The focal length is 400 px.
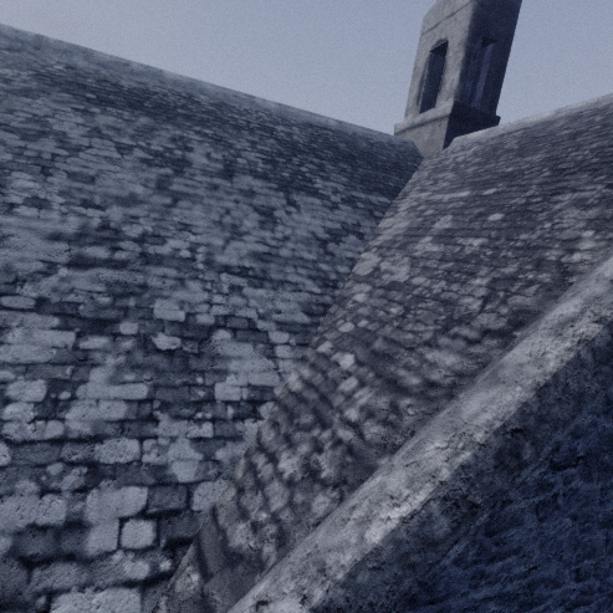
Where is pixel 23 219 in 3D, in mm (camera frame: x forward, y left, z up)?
(4134, 3074, 939)

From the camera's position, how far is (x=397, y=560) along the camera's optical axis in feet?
6.73

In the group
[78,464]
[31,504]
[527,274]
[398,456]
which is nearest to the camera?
[398,456]

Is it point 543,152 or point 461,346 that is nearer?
point 461,346

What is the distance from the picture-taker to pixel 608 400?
2.53m

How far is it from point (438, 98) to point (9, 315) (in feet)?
29.6

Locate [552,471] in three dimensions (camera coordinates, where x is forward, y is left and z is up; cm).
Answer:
(243, -145, -98)

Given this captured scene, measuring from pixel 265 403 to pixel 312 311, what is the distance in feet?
4.78

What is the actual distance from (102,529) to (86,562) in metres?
0.23

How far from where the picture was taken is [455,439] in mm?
2325

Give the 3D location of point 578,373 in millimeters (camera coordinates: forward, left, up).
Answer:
(2441, -1583, -400)

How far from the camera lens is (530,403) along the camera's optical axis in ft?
7.67

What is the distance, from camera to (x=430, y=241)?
518 centimetres

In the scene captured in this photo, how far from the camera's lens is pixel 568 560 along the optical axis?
2.74 metres

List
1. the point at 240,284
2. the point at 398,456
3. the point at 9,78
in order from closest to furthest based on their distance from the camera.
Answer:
the point at 398,456 → the point at 240,284 → the point at 9,78

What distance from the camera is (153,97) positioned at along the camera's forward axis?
6614 millimetres

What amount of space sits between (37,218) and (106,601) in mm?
3780

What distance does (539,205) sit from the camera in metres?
4.48

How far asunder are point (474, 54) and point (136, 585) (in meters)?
10.3

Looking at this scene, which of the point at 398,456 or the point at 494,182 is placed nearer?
the point at 398,456

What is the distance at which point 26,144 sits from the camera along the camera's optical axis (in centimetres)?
484

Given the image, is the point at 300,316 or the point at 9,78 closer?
the point at 300,316

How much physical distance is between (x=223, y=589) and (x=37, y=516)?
147 centimetres
